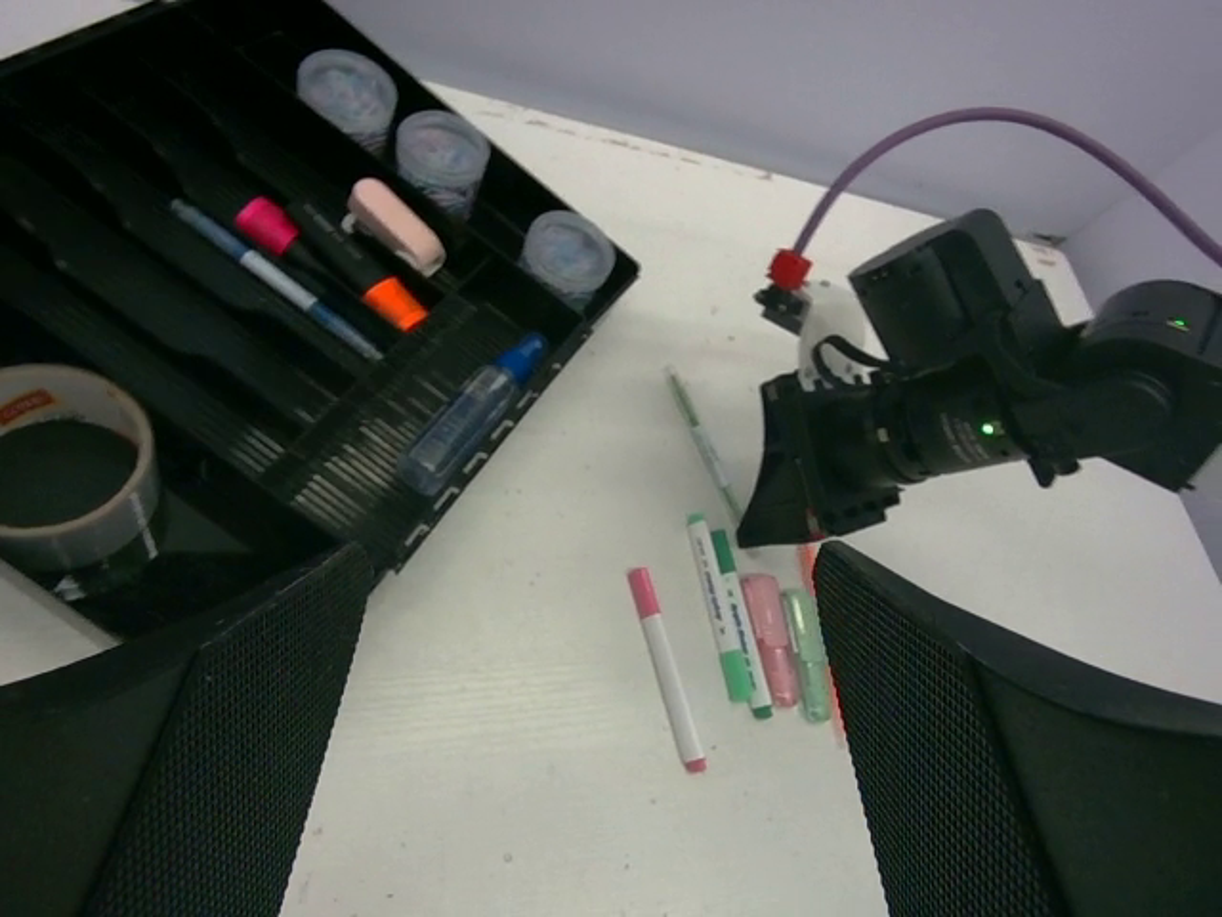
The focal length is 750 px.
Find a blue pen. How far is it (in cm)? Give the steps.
Pixel: (184, 211)
Endpoints: (172, 201), (380, 356)
Apparent size = √((380 - 172)² + (356 - 201)²) = 259 px
Real size ≈ 15.1 cm
Depth = focal length · real size / apparent size = 750 · 15.1 / 259 = 43.7 cm
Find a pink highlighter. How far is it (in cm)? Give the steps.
Pixel: (760, 591)
Endpoints: (757, 576), (790, 706)
Apparent size = √((790 - 757)² + (706 - 576)²) = 134 px
Real size ≈ 8.3 cm
Depth = focal length · real size / apparent size = 750 · 8.3 / 134 = 46.5 cm
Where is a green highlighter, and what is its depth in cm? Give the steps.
Pixel: (799, 602)
Endpoints: (797, 588), (821, 722)
Apparent size = √((821 - 797)² + (722 - 588)²) = 136 px
Real size ≈ 8.6 cm
Depth = focal length · real size / apparent size = 750 · 8.6 / 136 = 47.4 cm
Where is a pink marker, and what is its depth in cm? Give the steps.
Pixel: (638, 577)
Endpoints: (635, 568), (697, 773)
Apparent size = √((697 - 635)² + (773 - 568)²) = 214 px
Real size ≈ 12.4 cm
Depth = focal length · real size / apparent size = 750 · 12.4 / 214 = 43.5 cm
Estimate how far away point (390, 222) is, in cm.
45.7
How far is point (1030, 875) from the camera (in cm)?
7.5
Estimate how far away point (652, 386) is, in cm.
54.0
